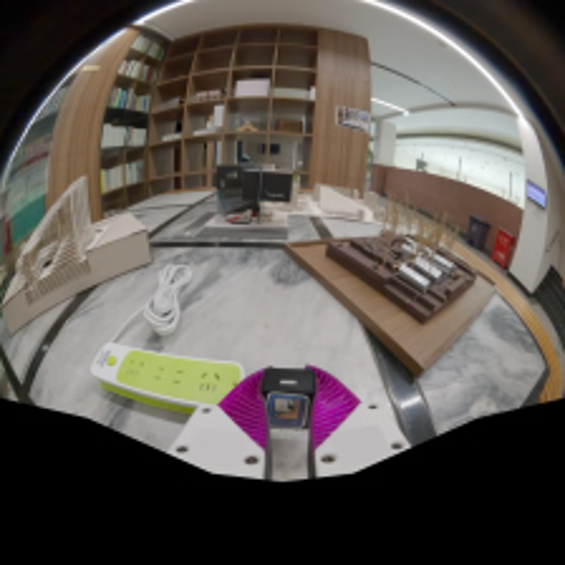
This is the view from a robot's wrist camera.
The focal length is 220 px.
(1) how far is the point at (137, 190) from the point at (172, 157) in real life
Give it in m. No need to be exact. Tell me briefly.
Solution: Roughly 0.98 m in a straight line.
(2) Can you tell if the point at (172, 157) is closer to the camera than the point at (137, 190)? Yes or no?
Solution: no
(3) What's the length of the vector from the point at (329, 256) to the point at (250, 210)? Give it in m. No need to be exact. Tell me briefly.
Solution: Around 0.43 m, point to point.
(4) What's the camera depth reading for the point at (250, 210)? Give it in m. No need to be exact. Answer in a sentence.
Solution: I'd estimate 0.80 m.
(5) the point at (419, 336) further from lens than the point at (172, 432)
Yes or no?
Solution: yes
